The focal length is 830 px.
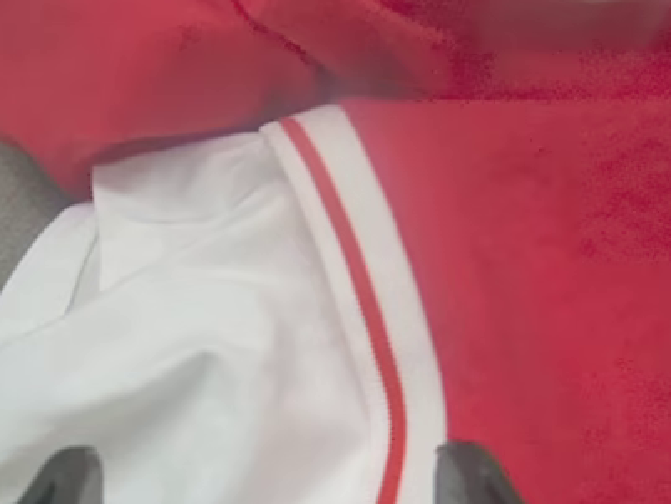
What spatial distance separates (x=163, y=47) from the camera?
0.618ft

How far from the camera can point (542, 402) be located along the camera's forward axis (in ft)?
0.417

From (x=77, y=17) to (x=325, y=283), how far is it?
94 mm

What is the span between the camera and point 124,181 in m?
0.202

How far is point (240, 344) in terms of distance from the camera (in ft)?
0.487

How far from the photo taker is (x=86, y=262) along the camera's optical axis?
0.199m

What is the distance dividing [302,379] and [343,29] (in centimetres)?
7.1

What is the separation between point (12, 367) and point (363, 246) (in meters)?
0.068

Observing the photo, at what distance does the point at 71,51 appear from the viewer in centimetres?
20.4

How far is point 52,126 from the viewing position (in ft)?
0.691

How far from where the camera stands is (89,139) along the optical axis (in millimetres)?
202

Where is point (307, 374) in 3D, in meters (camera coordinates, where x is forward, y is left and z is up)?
(0.149, 0.005, -0.022)

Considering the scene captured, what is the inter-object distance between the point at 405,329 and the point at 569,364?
0.094 ft

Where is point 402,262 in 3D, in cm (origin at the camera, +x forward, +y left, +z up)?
(15.1, -1.2, -0.2)

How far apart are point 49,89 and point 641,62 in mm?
138

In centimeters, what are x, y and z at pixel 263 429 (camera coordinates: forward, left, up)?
(13.9, 1.2, -3.0)

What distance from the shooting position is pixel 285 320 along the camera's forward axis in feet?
0.515

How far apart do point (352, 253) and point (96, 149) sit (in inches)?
3.17
